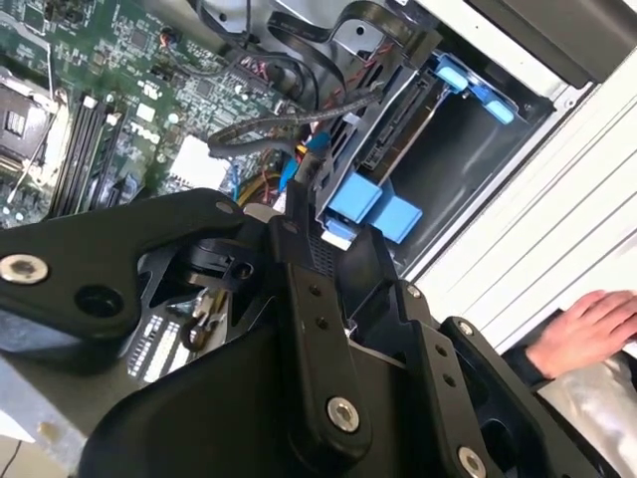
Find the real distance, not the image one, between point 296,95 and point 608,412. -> Approx. 30.9 inches
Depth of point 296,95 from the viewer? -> Approx. 13.1 inches
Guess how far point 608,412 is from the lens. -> Approx. 27.6 inches
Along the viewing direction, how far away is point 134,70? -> Approx. 12.8 inches
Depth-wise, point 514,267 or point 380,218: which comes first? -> Point 380,218
